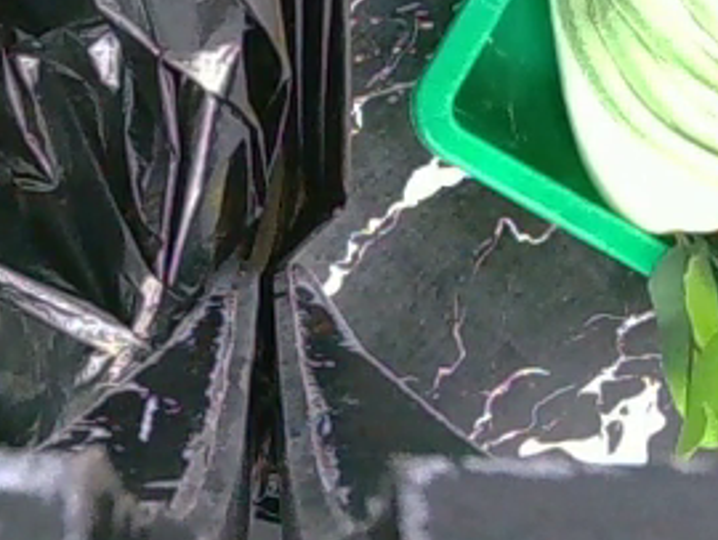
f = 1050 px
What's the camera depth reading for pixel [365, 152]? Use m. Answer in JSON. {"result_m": 0.393}
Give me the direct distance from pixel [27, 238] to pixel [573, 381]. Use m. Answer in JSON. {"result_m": 0.308}
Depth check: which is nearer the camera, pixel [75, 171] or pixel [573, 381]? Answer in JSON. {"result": "pixel [75, 171]"}
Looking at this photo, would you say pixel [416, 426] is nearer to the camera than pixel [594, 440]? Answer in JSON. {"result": true}
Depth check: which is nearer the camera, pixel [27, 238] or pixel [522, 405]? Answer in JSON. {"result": "pixel [27, 238]"}
